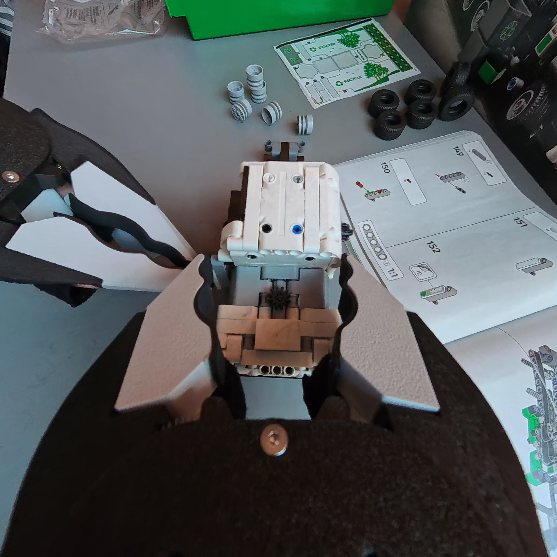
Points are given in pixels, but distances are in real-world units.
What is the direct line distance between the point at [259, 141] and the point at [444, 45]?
~24.8 centimetres

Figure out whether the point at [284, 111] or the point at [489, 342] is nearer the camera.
the point at [489, 342]

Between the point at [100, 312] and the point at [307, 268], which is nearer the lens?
the point at [307, 268]

